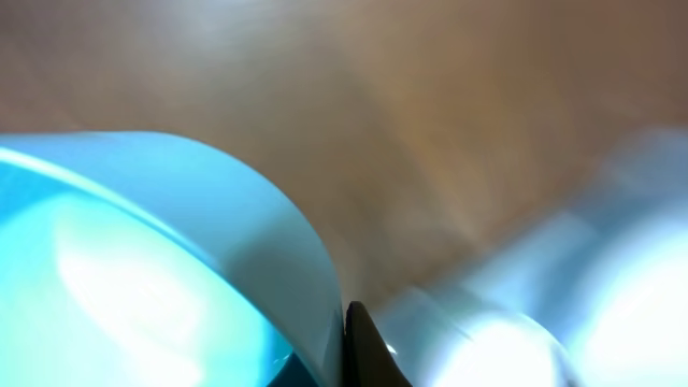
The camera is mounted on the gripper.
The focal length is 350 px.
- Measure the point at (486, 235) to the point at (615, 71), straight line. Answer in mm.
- About 178 mm, straight-line.
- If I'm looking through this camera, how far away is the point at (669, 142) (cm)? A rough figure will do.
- Somewhere near 32 cm.
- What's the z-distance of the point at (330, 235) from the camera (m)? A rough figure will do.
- Depth: 0.29 m.
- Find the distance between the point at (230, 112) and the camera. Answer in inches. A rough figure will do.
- 10 in from the camera.
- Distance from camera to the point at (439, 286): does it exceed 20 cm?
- yes
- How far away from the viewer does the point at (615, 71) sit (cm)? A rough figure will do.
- 30 cm from the camera.
